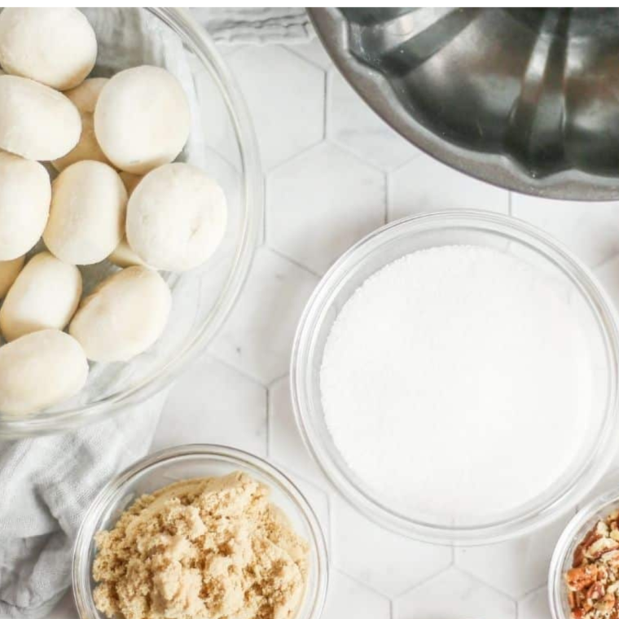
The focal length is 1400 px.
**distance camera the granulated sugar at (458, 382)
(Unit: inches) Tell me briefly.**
Roughly 26.5 in from the viewpoint.

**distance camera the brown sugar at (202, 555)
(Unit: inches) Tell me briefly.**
Roughly 24.8 in from the viewpoint.

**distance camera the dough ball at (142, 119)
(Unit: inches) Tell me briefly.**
Roughly 22.5 in from the viewpoint.

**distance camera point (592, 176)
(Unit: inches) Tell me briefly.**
Roughly 22.6 in from the viewpoint.

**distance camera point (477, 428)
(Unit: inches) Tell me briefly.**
Roughly 26.6 in from the viewpoint.

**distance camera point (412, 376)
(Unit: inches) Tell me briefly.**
Roughly 26.5 in from the viewpoint.

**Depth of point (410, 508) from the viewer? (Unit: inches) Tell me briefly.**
26.9 in, roughly.

